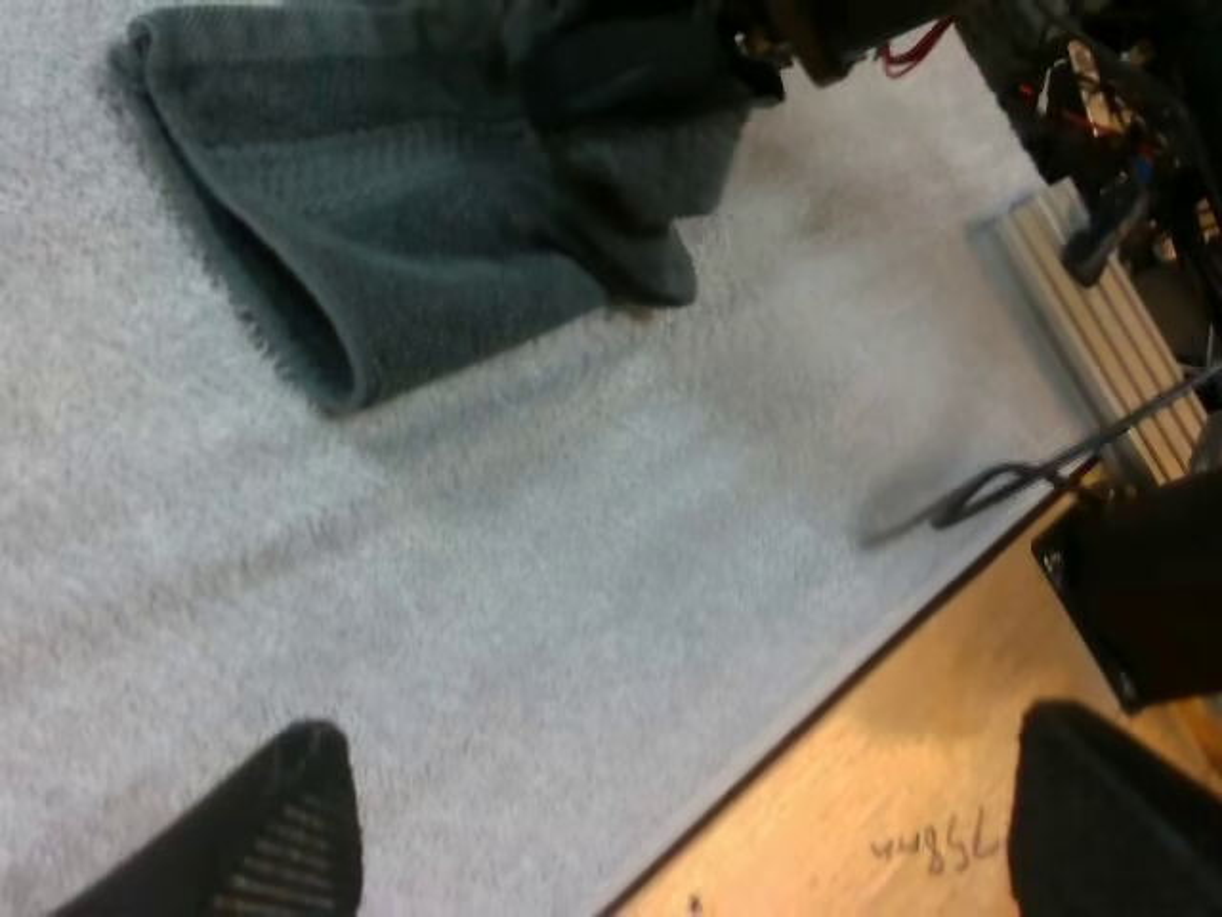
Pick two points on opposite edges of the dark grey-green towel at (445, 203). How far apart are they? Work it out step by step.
Physical size ≈ 16.6 cm
Endpoints: (183, 212), (719, 194)
Apparent size = sqrt((719 - 183)^2 + (212 - 194)^2) = 536 px
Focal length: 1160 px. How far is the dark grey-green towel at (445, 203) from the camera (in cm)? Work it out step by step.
Distance = focal length * physical size / apparent size = 1160 * 16.6 / 536 = 35.9 cm
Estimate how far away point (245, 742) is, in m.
0.299
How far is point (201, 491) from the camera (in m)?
0.312
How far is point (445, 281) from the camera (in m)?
0.364
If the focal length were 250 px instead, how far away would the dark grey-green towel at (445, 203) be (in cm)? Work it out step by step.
Distance = focal length * physical size / apparent size = 250 * 16.6 / 536 = 7.7 cm
